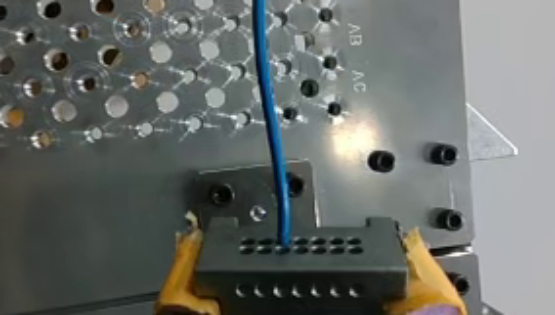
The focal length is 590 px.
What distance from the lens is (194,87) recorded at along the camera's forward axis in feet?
0.80

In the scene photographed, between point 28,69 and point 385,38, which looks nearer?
point 28,69

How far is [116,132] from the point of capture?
0.787 ft

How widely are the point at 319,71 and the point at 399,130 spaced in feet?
0.15

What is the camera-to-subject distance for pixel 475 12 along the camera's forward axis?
0.971 ft

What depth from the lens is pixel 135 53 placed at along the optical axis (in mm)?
239

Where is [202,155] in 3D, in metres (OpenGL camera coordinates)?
(-0.031, 0.001, -0.246)

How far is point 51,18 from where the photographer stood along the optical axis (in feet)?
0.78

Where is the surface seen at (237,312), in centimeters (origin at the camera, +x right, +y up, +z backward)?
(-0.8, -3.0, -11.4)

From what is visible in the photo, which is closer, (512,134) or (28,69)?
(28,69)

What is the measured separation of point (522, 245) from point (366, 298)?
239mm

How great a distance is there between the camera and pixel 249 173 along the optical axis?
9.66 inches

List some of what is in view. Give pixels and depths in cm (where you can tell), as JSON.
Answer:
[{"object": "blue cable", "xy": [270, 96]}, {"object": "bench", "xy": [22, 214], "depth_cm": 23.6}, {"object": "connector", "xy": [301, 259], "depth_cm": 11.5}]

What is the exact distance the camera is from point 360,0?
0.835 ft

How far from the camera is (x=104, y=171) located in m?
0.24

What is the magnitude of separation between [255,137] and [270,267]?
141mm

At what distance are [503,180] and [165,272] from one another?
184mm

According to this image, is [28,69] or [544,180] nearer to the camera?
[28,69]
